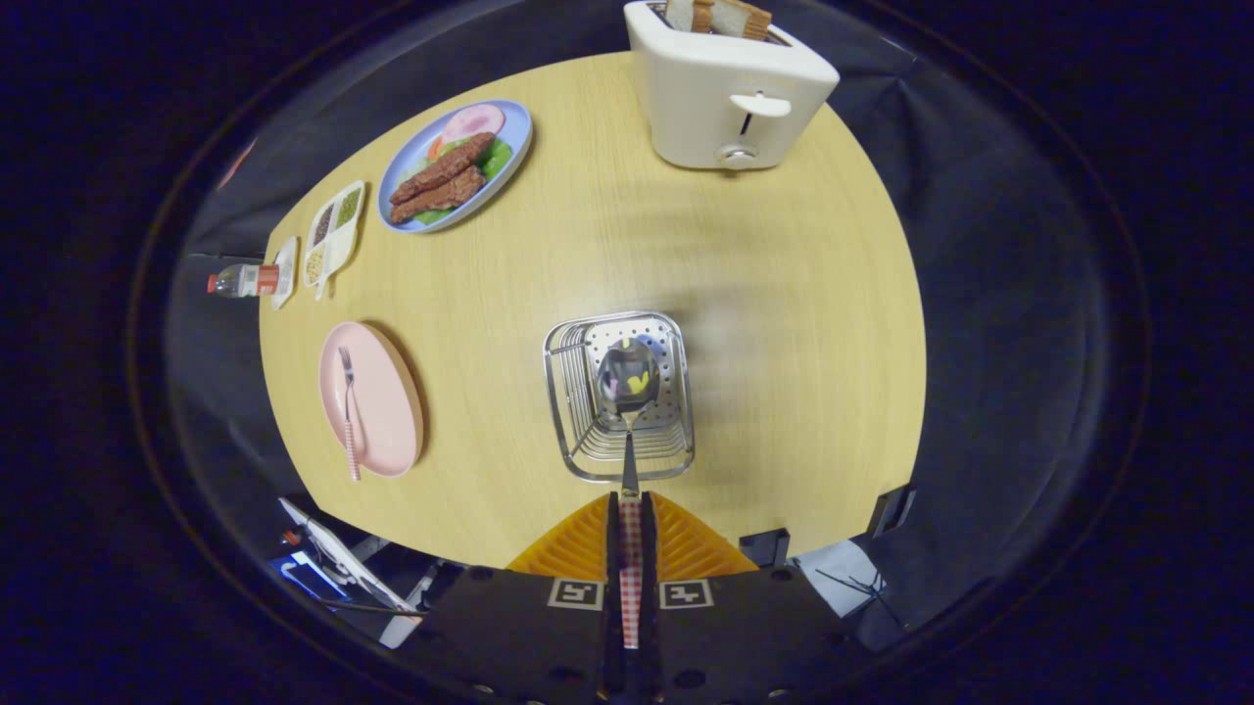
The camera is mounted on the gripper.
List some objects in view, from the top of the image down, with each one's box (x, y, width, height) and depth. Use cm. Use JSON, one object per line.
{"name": "brown grilled meat", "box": [389, 132, 106, 74], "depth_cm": 20.6}
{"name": "green lettuce leaf", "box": [479, 139, 33, 42], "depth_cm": 23.5}
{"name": "brown grilled meat", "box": [391, 165, 95, 59], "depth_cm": 21.5}
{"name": "pink plate", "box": [319, 322, 104, 155], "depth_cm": 27.8}

